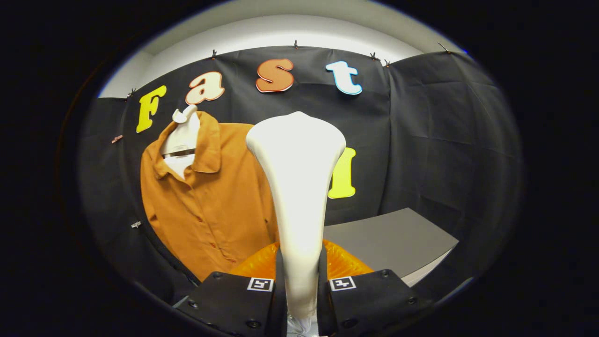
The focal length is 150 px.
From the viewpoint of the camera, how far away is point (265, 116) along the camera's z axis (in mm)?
678

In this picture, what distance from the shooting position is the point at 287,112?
691 millimetres

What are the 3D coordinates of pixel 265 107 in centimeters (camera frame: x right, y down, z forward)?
(-18.9, -37.4, 66.6)

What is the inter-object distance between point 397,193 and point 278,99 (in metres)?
0.937

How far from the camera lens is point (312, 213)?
113 millimetres

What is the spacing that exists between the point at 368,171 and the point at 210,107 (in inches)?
37.99

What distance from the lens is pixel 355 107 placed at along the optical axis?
2.412 ft

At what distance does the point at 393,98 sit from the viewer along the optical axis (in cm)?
74.2

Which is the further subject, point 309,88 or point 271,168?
point 309,88

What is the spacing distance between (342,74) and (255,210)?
87.0cm

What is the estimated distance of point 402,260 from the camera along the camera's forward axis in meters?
0.270

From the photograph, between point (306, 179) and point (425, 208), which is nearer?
point (306, 179)

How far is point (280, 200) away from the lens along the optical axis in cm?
11.5

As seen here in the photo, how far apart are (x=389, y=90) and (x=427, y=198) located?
32.17 inches

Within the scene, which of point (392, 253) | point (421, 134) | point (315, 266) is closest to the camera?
point (315, 266)

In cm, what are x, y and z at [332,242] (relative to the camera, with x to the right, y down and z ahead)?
(8.5, 22.5, 40.2)

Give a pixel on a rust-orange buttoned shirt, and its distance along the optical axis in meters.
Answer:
(206, 196), 0.302 meters

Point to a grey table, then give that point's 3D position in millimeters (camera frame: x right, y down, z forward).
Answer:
[398, 234], at (294, 212, 378)

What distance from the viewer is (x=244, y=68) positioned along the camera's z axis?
57.8cm
